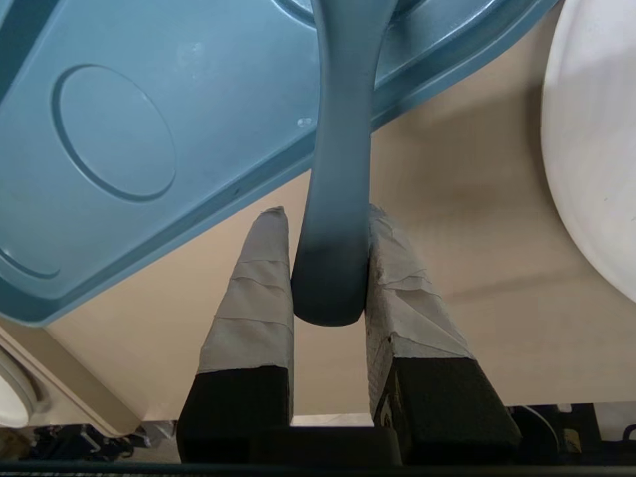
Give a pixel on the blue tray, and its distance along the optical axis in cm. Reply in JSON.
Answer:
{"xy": [112, 133], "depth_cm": 21.6}

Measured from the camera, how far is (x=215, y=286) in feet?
0.954

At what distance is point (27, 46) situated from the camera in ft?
0.635

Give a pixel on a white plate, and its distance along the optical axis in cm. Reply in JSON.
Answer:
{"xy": [621, 165], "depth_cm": 17.5}

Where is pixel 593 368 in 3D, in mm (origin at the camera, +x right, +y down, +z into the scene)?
(145, 69, 238)

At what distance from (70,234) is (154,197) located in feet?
0.279

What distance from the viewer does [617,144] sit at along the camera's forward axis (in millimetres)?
171

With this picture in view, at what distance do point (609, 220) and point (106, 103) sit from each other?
9.13 inches

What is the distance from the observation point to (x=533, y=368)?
250 mm

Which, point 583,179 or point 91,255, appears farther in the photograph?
point 91,255

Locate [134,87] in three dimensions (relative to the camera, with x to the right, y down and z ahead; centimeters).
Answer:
(-8.6, -7.1, 19.6)

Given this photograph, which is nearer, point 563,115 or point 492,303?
point 563,115

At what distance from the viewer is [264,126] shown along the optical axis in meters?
0.191

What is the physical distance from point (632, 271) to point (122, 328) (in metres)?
0.352

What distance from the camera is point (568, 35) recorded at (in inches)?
5.95

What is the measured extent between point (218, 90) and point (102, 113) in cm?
7.0

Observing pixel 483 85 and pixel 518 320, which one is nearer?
pixel 483 85

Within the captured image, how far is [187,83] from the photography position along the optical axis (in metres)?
0.188

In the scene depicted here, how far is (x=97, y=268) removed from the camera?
11.30 inches
